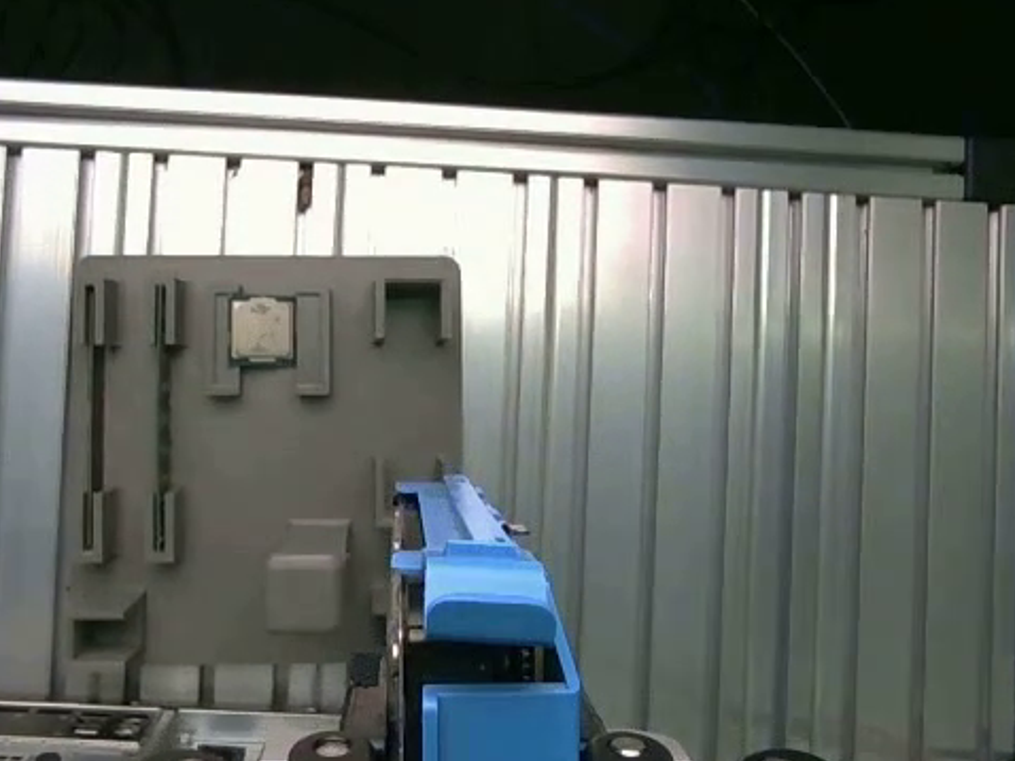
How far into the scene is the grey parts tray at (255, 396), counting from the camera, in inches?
17.6 inches

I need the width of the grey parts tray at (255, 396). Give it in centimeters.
17.7 centimeters

